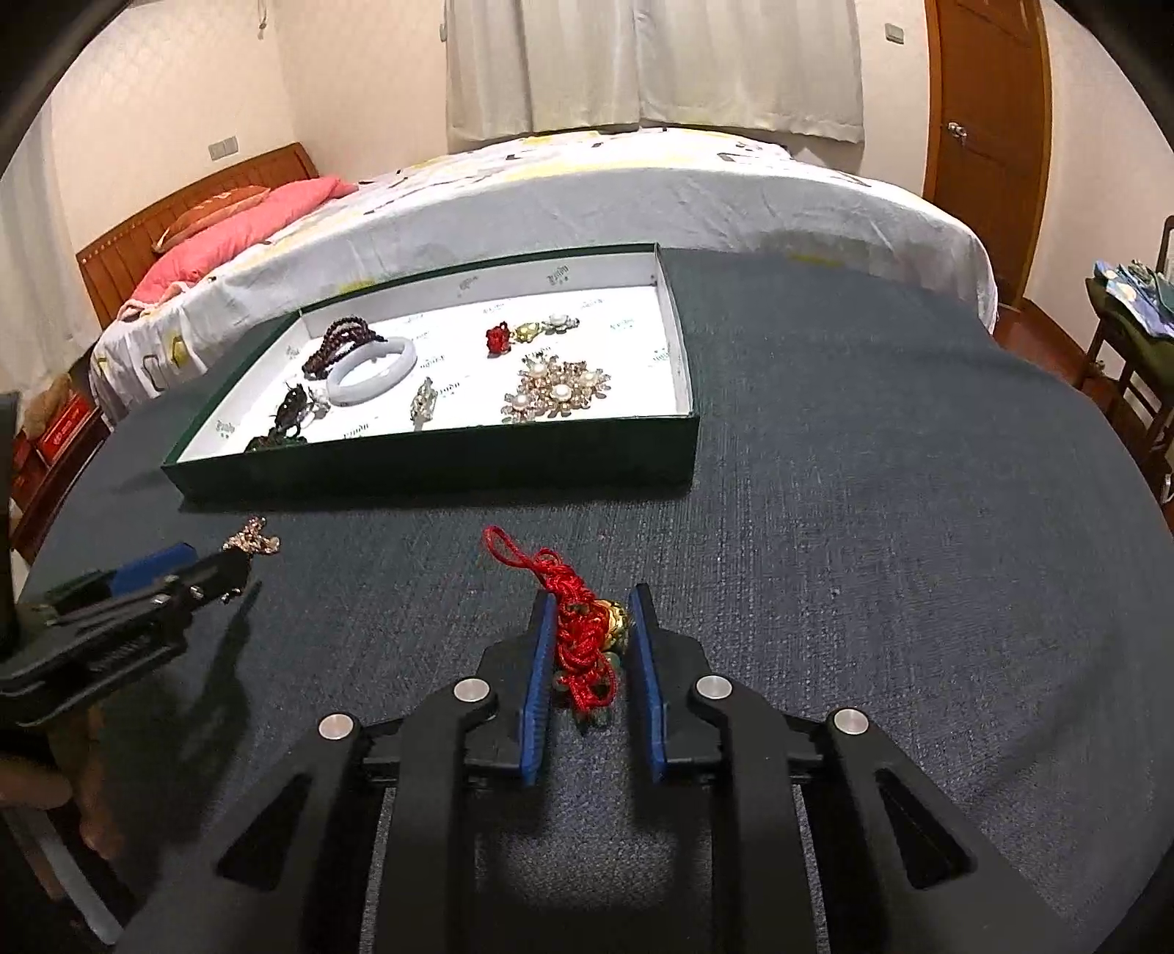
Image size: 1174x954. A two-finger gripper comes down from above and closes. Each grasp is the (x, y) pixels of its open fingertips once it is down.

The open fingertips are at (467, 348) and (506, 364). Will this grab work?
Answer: No

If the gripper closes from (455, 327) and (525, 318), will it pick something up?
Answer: No

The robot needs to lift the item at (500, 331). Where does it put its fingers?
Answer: [[473, 348], [526, 341]]

